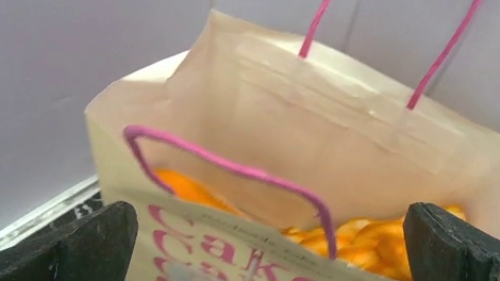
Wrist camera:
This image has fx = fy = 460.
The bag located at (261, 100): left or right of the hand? Left.
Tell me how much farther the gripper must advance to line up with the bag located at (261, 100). 16.4 cm.
